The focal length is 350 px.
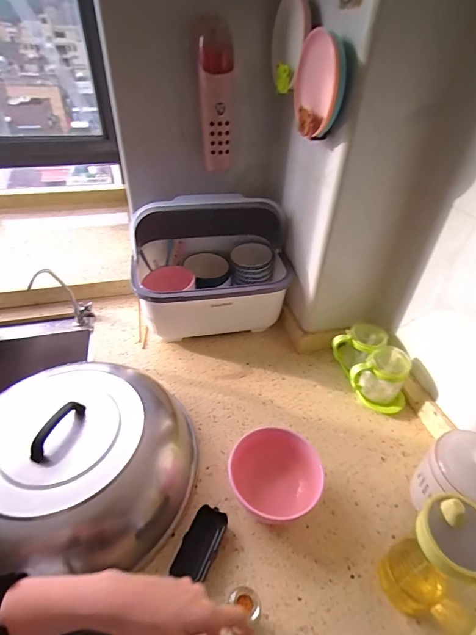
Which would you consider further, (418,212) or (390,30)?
(418,212)

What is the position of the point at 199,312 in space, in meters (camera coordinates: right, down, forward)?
(-0.091, -0.011, 0.815)

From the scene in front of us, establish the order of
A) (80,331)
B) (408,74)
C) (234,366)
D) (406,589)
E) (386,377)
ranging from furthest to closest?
(80,331), (234,366), (386,377), (408,74), (406,589)

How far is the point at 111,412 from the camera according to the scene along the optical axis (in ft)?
2.139

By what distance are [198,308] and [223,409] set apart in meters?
0.237

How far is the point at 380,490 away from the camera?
2.012 ft

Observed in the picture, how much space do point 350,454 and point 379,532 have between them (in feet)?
0.443

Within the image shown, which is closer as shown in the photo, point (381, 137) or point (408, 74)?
point (408, 74)

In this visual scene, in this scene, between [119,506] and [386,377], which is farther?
[386,377]

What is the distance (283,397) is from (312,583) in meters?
0.335

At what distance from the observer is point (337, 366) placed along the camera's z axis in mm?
839

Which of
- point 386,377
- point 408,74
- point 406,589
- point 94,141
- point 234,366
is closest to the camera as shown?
point 406,589

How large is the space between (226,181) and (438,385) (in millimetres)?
694

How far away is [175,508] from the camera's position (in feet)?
1.885

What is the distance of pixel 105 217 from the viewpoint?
1.456m

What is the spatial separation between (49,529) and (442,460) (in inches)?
22.77

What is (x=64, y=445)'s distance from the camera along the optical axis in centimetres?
55.1

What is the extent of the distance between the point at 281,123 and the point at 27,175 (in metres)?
1.119

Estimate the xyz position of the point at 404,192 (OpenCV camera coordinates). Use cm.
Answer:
(35.5, -26.6, 73.8)

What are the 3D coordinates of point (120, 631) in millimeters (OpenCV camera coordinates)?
(-93, 248, 273)

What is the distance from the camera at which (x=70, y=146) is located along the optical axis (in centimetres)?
123.1

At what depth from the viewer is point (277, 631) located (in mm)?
466

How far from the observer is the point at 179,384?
783 millimetres
